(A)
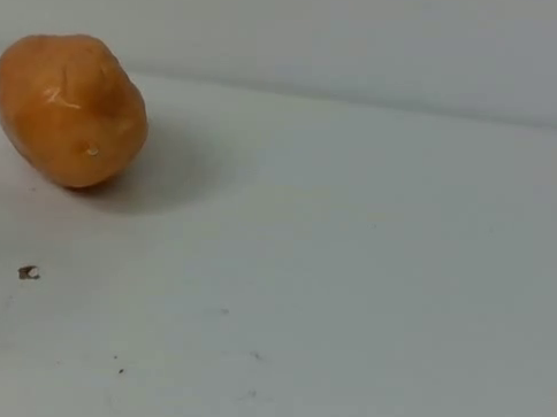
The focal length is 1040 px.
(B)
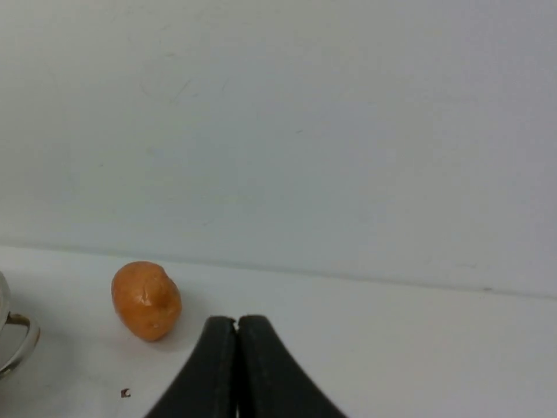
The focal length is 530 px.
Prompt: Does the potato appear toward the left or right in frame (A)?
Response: Left.

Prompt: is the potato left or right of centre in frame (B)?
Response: Left.

